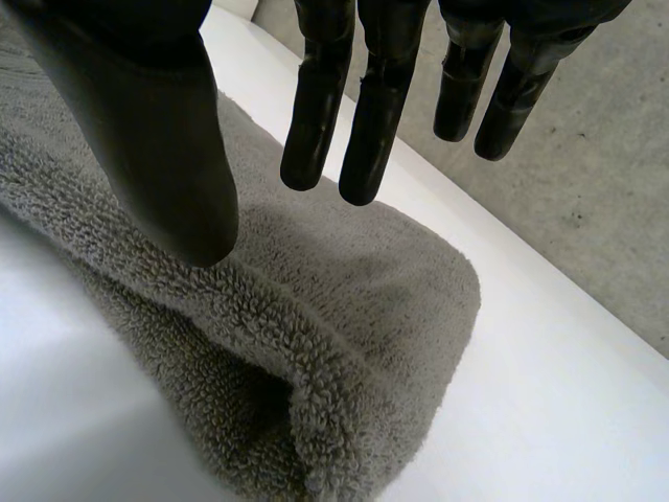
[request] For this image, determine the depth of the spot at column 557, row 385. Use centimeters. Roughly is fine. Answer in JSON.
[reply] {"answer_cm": 32}
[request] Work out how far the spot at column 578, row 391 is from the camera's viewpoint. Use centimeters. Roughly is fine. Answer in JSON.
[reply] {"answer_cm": 34}
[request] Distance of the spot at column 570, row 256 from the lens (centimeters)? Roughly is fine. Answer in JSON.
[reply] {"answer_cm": 62}
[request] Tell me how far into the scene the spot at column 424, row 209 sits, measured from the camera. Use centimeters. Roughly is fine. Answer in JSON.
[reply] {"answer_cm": 51}
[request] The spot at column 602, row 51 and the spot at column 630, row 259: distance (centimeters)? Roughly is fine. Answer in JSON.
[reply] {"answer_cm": 29}
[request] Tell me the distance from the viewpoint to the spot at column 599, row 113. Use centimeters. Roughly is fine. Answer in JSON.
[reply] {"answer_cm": 57}
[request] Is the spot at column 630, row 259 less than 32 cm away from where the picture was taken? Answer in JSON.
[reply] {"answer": false}
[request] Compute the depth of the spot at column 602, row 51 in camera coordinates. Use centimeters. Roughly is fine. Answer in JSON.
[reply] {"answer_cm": 56}
